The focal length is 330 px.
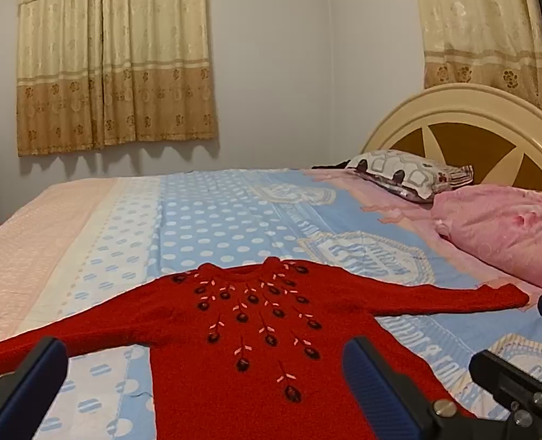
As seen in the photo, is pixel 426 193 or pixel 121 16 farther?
pixel 121 16

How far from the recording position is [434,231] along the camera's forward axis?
0.98 m

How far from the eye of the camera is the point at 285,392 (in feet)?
1.19

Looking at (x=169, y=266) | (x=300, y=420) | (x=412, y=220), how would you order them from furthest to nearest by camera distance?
(x=412, y=220), (x=169, y=266), (x=300, y=420)

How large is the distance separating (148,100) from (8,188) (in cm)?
134.7

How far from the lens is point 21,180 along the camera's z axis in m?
2.01

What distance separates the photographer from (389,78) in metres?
1.82

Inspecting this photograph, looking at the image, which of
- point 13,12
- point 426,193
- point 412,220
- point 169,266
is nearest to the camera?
point 169,266

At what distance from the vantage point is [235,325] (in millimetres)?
506

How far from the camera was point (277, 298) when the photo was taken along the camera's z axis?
0.59 m

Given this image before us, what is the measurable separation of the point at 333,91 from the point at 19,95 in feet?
8.00

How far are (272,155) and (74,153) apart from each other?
1.53 m

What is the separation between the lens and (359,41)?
203.6cm

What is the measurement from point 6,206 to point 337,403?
2783mm

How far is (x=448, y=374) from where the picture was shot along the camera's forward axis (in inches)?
14.74

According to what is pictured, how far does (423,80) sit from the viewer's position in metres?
1.55

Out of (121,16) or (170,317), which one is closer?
(170,317)

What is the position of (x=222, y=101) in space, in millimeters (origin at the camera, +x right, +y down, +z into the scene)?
(-329, -893, 2333)

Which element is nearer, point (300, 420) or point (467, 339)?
point (300, 420)

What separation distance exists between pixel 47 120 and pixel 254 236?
2021mm

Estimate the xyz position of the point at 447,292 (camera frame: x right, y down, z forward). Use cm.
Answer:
(38.2, 14.2, 61.6)

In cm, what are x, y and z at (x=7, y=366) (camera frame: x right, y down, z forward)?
(-37.2, 21.2, 32.5)

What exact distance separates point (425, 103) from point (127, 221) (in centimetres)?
153.5
